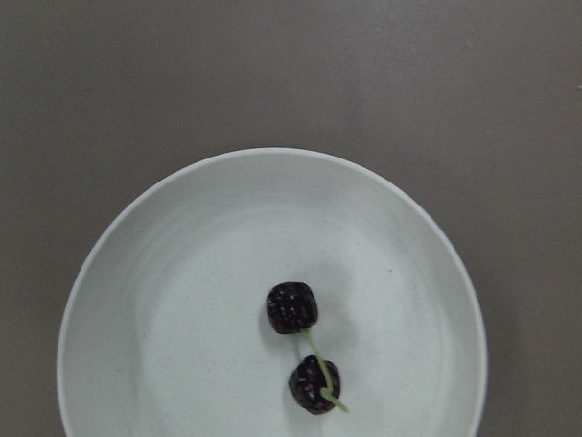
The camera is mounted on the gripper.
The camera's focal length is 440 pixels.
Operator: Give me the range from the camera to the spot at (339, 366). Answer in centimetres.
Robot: Approx. 22.6 centimetres
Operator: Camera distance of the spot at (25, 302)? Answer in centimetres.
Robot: Approx. 23.4 centimetres
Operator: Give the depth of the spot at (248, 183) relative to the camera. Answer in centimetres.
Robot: Approx. 22.5 centimetres
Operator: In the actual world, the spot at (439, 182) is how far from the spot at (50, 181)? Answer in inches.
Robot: Approx. 8.3 inches
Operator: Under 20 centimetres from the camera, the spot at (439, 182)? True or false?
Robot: False
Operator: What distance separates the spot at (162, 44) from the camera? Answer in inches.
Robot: Approx. 9.8 inches
